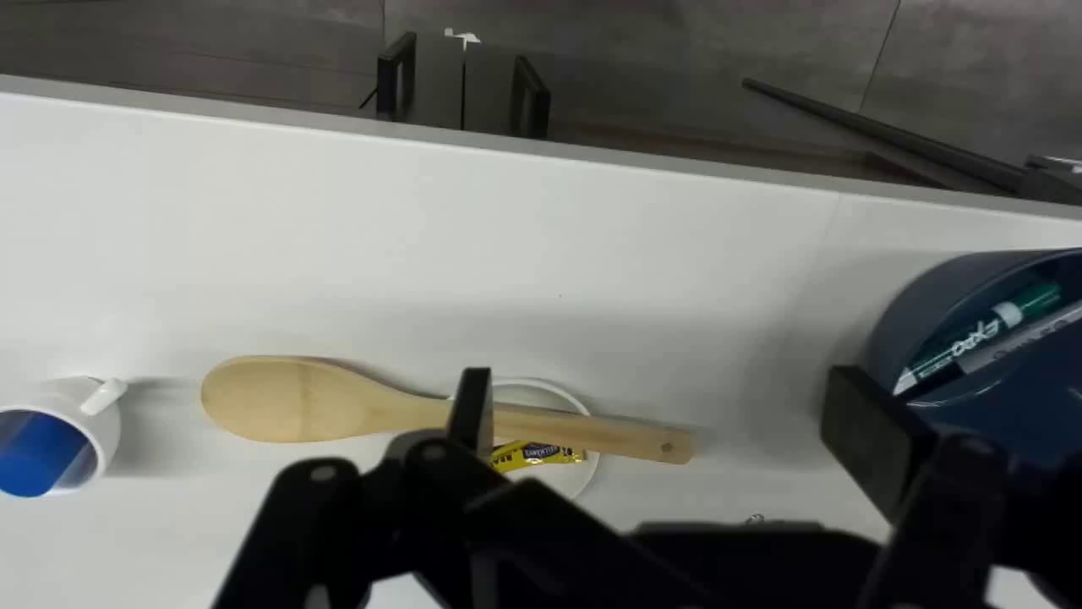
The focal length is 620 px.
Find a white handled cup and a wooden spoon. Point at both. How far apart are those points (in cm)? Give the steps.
White handled cup: at (104, 427), depth ≈ 34.8 cm
Wooden spoon: at (372, 411), depth ≈ 36.6 cm
Gap in the image plane ≈ 14.5 cm
Depth gap = 36.6 - 34.8 = 1.8 cm
Total distance = √(gap in the image plane² + depth gap²) = √(14.5² + 1.8²) = 14.6 cm
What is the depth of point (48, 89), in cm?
30.5
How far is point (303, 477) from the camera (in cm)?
10.6
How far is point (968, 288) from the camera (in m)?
0.351
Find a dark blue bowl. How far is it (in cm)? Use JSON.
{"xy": [922, 313], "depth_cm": 36.6}
